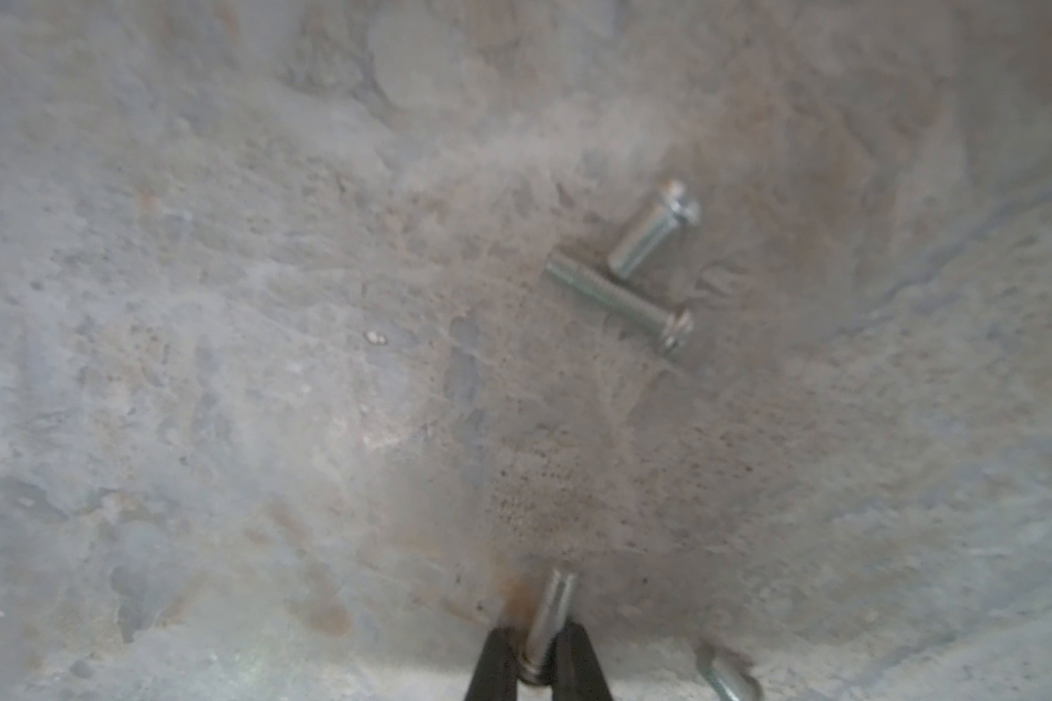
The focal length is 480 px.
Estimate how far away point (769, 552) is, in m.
0.087
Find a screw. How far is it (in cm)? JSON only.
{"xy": [670, 323], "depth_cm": 7.1}
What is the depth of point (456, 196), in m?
0.069
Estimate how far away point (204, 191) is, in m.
0.071
